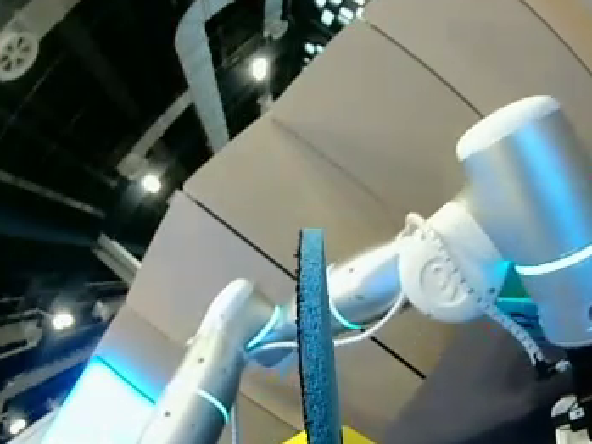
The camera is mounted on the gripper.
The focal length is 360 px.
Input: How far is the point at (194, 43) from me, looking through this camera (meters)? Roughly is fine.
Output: 4.93 meters
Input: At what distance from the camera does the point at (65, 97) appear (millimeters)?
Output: 3868 millimeters
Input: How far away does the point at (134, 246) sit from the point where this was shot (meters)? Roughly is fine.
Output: 6.64 meters
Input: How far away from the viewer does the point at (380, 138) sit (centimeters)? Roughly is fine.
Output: 195 centimeters
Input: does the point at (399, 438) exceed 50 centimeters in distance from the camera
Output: yes
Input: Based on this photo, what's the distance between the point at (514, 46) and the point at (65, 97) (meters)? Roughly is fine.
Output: 4.87 meters
